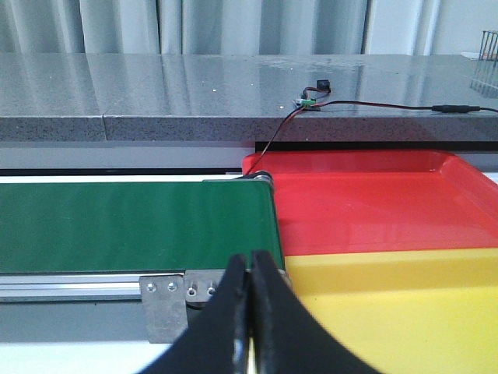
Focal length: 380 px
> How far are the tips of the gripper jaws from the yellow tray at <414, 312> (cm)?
28.1 cm.
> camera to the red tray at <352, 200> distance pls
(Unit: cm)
52.5 cm.
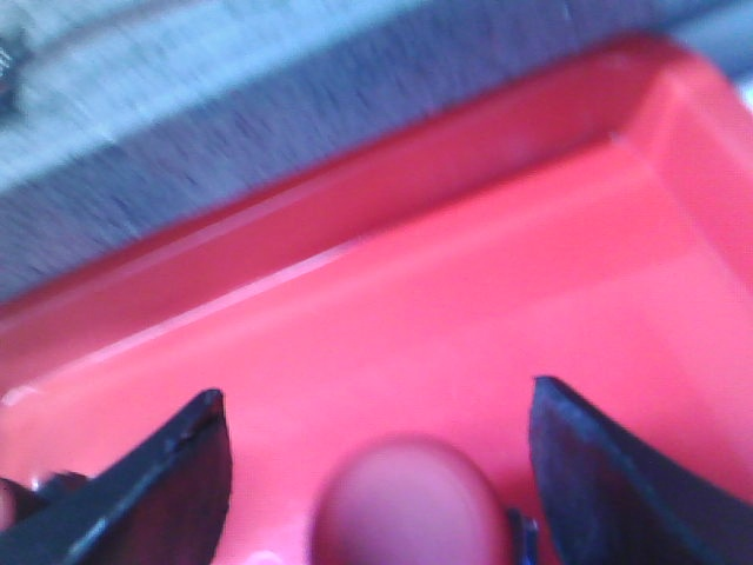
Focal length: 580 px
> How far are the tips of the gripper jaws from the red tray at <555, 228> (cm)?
12.5 cm.
